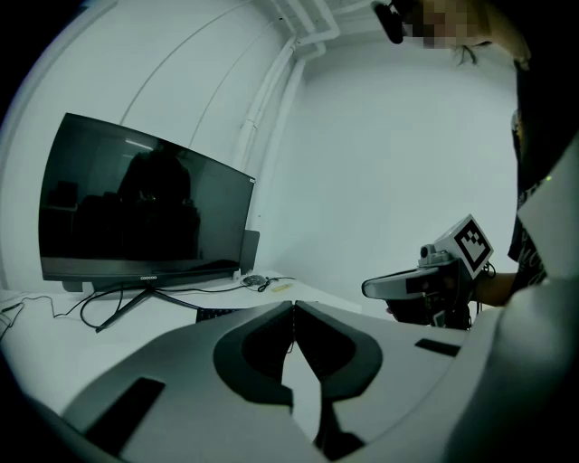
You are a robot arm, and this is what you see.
i need the depth for the spot at pixel (378,140)
(in cm) A rough figure will do. Answer in a sentence.
I'd say 64 centimetres.
i need the depth for the spot at pixel (291,280)
(in cm) A rough figure will do. Answer in a sentence.
I'd say 79 centimetres.
i need the depth for the spot at pixel (185,204)
(in cm) A rough figure will do. Answer in a sentence.
I'd say 33 centimetres.
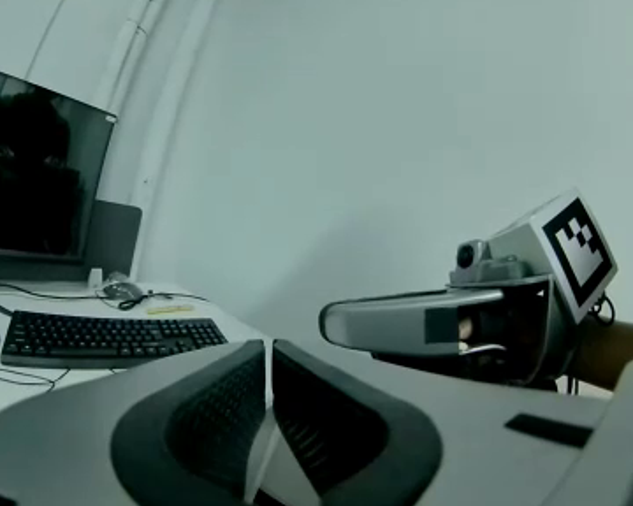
i need the depth for the spot at pixel (60,382)
(in cm) A rough figure will do. Answer in a sentence.
I'd say 28 centimetres.
i need the depth for the spot at pixel (74,85)
(in cm) A rough figure will do. Answer in a sentence.
I'd say 46 centimetres.
i need the depth for the spot at pixel (368,216)
(in cm) A rough figure will do. Answer in a sentence.
I'd say 67 centimetres.
